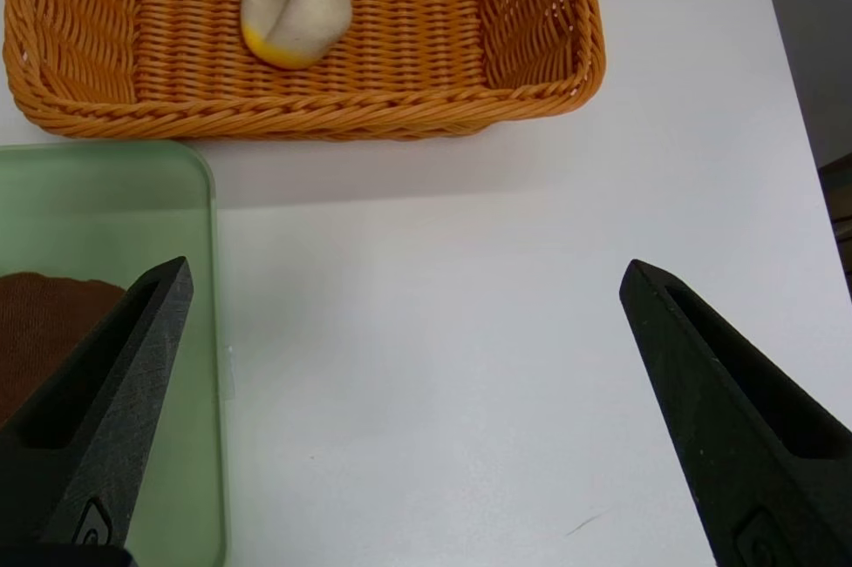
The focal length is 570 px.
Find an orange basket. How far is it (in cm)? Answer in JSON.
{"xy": [457, 58], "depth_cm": 36.5}
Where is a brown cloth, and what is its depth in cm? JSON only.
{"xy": [23, 313], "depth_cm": 26.6}
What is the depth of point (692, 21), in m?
0.41
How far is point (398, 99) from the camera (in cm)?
27.2
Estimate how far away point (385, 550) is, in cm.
31.4
